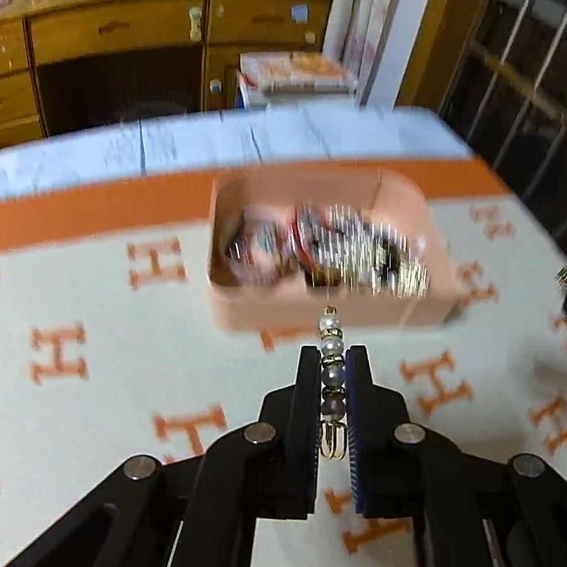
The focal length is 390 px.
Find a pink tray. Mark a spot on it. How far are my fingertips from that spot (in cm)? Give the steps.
Where the fingertips would meet: at (324, 362), depth: about 13.1 cm
Pink tray: at (391, 200), depth: about 35.4 cm
Forward = object depth - fingertip depth = 35.4 - 13.1 = 22.3 cm
Right of the fingertips: about 6.2 cm
Down from the fingertips: about -9.2 cm
Total distance = sqrt(forward^2 + right^2 + down^2) = sqrt(22.3^2 + 6.2^2 + (-9.2)^2) = 24.9 cm
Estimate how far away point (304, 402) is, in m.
0.10
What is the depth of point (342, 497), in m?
0.20
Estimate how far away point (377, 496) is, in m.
0.07
